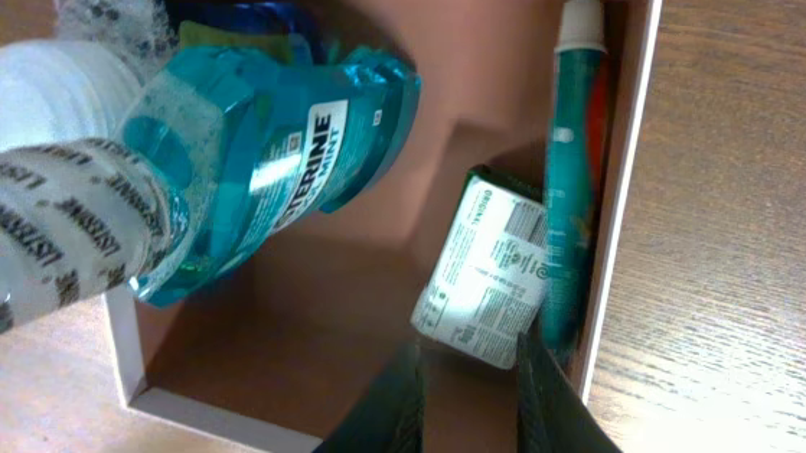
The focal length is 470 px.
Query: If a sideways scanning beam hits the blue mouthwash bottle at column 274, row 163 after the teal toothpaste tube at column 573, row 181, is it travelling toward the left or right?
Result: left
Query: Switching this landscape shot to portrait by rotating it 90 degrees to the right, is the teal toothpaste tube at column 573, row 181 below or above the blue mouthwash bottle at column 274, row 163?
Result: below
